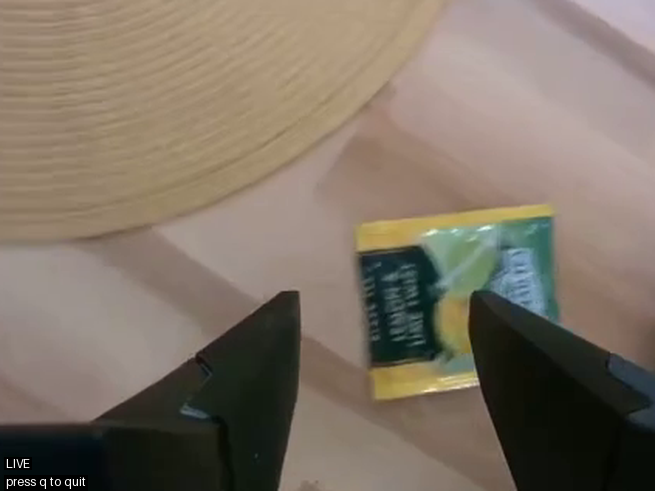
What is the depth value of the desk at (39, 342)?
18.9 cm
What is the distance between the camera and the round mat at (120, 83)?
19.7 cm
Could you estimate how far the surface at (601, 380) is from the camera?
6.6 cm
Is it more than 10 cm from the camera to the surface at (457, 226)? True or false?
True
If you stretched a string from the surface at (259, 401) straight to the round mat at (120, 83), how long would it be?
16.6 cm
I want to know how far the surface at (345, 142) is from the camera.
19.6 cm
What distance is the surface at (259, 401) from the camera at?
7.3 cm
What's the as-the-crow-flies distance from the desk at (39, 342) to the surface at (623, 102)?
24.5 cm
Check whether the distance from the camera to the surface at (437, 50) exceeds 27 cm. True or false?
False
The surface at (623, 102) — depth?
19.9 cm
